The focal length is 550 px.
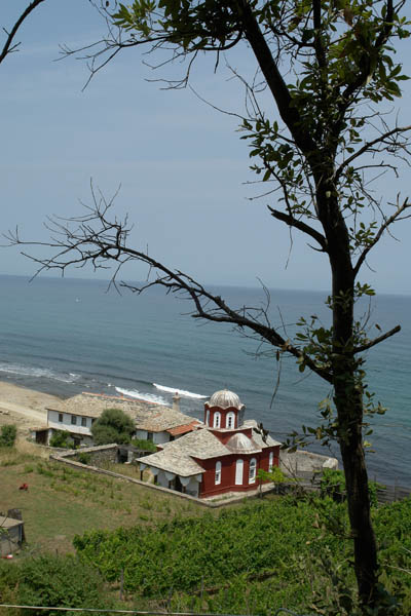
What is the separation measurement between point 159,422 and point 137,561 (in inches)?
944

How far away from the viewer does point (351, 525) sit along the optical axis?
10.3 ft

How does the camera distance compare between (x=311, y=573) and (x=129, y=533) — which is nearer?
(x=311, y=573)

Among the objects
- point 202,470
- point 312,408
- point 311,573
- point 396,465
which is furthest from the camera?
point 312,408

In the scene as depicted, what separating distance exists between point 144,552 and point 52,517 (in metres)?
7.10

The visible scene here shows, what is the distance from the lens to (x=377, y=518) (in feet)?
78.2

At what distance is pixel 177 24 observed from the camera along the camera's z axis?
10.9 feet

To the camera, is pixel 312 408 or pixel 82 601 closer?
pixel 82 601

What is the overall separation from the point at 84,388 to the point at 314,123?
67.0 meters

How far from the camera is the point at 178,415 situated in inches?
1715

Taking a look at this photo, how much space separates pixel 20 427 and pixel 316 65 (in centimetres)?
4804

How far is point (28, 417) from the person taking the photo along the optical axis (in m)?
52.2

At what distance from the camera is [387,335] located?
10.3 feet

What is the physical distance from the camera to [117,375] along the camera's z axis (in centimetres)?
7556

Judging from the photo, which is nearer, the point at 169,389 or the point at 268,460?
the point at 268,460

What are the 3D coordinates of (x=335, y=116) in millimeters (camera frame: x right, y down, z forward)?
(751, -1107, 3197)

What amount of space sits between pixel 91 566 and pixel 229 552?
4797 millimetres

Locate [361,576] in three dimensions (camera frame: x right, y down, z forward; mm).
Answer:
(883, 1525, 3141)

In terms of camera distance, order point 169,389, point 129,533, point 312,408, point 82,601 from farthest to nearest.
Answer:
1. point 169,389
2. point 312,408
3. point 129,533
4. point 82,601

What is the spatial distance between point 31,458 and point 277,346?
109ft

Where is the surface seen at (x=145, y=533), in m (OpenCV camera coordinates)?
(-2.29, 8.59, 21.09)

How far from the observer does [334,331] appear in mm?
3209

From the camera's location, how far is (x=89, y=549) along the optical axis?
18.9 m
